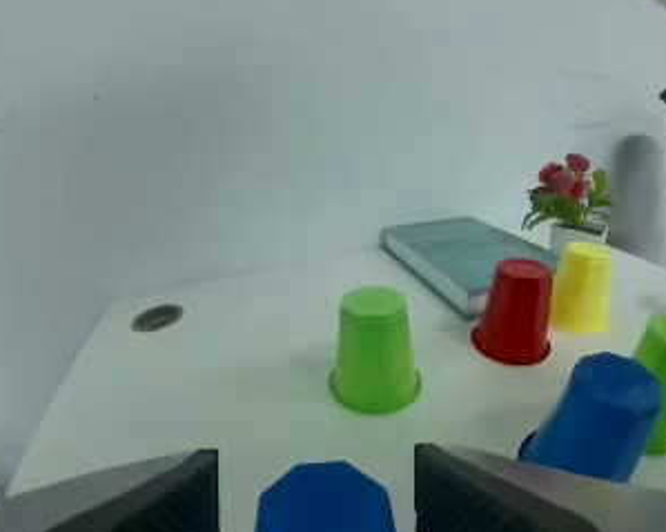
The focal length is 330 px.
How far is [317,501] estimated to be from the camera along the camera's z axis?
0.251 feet

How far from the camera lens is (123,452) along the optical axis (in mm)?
203

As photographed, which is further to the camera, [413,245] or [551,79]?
[551,79]

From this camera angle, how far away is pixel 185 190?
439 millimetres

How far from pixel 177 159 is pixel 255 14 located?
220 mm

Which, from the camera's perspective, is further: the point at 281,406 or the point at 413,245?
the point at 413,245

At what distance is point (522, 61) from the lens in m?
0.51

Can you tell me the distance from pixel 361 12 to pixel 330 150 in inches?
8.17

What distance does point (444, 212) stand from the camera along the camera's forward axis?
0.57m

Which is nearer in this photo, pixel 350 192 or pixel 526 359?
pixel 526 359

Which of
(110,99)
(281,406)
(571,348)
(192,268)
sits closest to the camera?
(281,406)

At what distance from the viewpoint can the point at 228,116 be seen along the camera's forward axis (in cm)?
42.3

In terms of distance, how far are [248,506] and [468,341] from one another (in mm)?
235

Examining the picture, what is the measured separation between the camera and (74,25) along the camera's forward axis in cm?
31.9

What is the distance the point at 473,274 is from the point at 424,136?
0.27 meters

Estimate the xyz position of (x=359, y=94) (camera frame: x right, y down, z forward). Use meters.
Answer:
(0.039, -0.250, 0.464)

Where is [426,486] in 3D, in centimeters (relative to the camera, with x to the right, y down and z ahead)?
(2.7, 6.1, 8.1)

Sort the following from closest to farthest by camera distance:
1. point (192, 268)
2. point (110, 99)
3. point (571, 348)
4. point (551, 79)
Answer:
1. point (571, 348)
2. point (110, 99)
3. point (192, 268)
4. point (551, 79)

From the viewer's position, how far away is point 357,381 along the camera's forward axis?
228 mm

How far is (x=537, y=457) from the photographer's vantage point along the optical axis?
0.16 m

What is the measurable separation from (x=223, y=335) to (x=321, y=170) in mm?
276

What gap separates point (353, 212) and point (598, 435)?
0.44 metres

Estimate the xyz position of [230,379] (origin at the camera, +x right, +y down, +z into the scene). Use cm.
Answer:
(-9.1, 10.0, 27.9)
